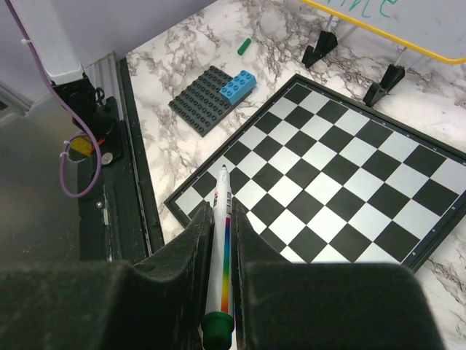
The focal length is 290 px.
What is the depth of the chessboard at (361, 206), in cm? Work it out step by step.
Real size: about 31.7 cm
Opposite edges: (226, 143), (439, 243)
Size in the image = sqrt((439 - 226)^2 + (243 - 143)^2) = 235 px
Depth = focal length * real size / size in the image = 290 * 31.7 / 235 = 39.1 cm
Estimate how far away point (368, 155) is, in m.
0.383
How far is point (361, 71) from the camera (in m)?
0.478
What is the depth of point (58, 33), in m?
0.455
